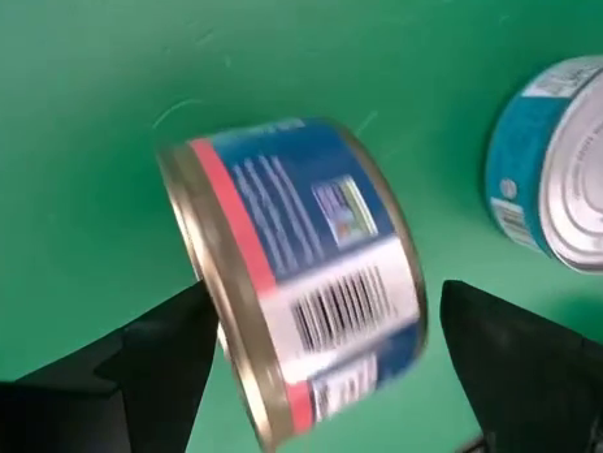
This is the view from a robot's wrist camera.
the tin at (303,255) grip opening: 4.5 centimeters
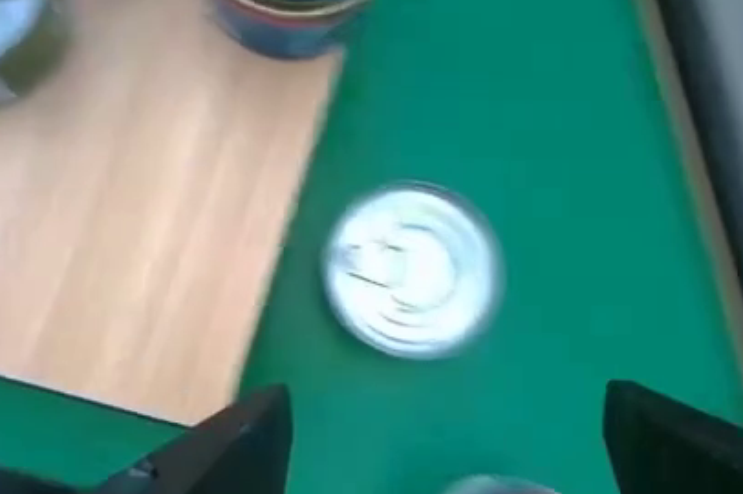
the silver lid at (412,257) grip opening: 8.7 centimeters
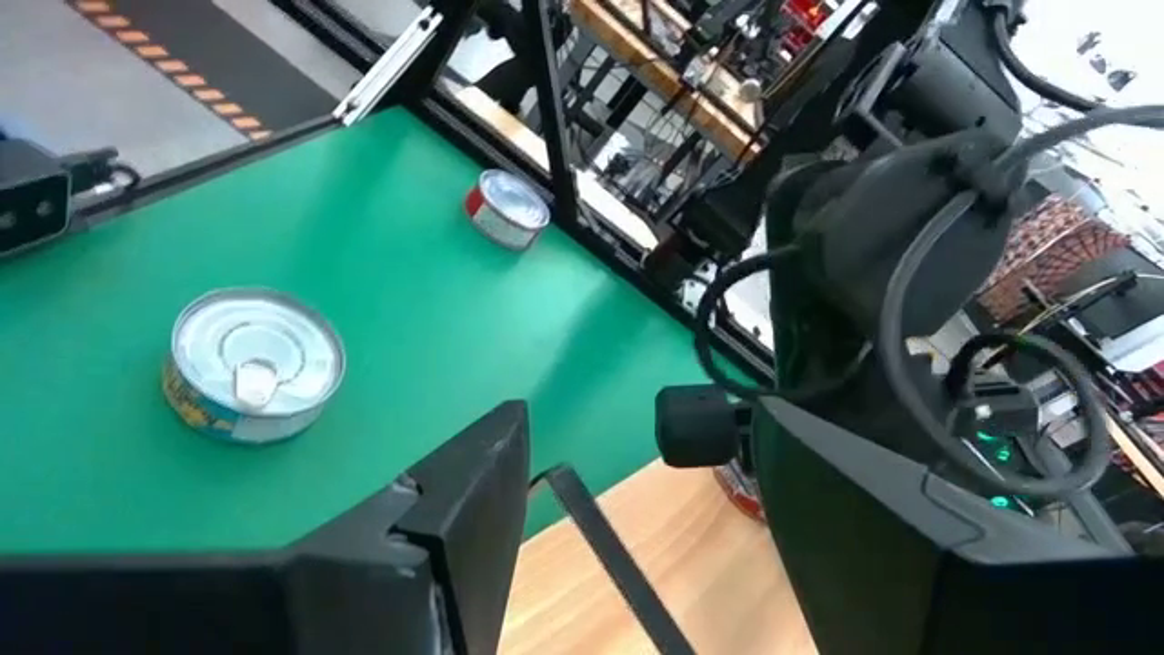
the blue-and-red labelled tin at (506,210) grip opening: 7.6 centimeters
